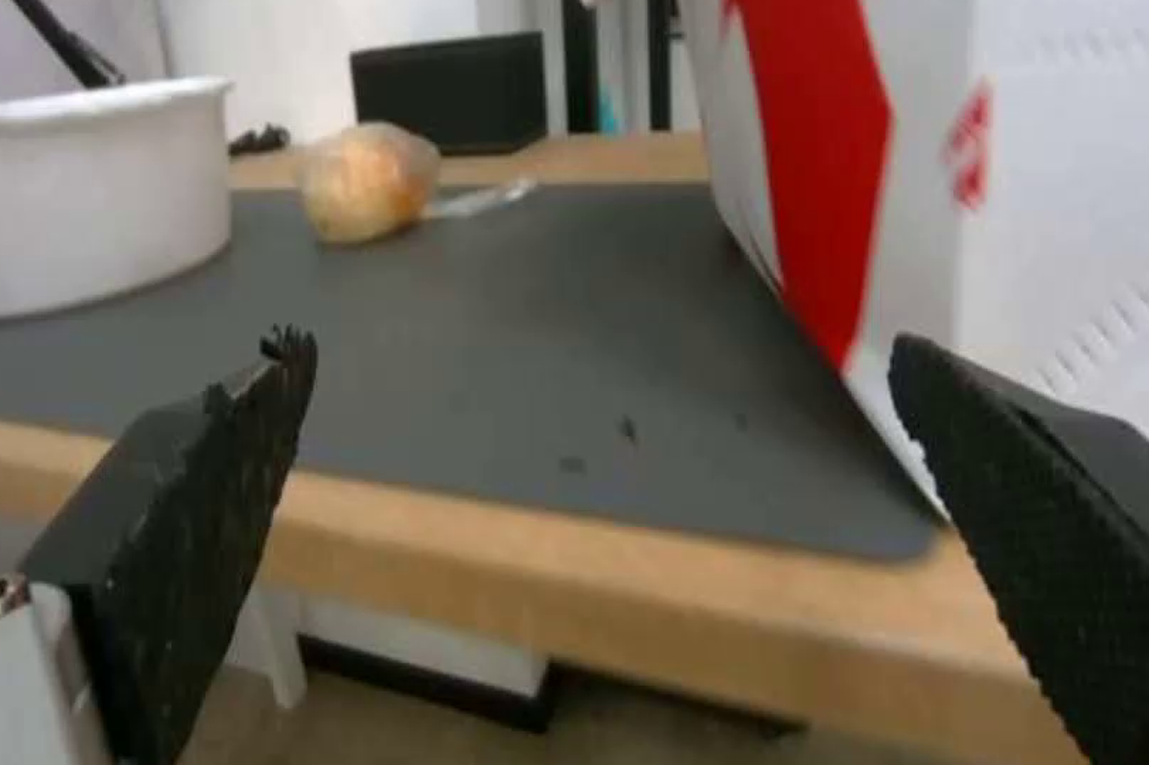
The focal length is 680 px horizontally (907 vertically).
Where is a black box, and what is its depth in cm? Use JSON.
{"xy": [451, 89], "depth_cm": 76.8}
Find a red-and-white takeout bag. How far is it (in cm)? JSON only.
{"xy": [971, 118], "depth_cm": 17.4}
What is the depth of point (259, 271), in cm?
50.7
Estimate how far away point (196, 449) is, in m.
0.087
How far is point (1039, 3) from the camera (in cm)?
16.6
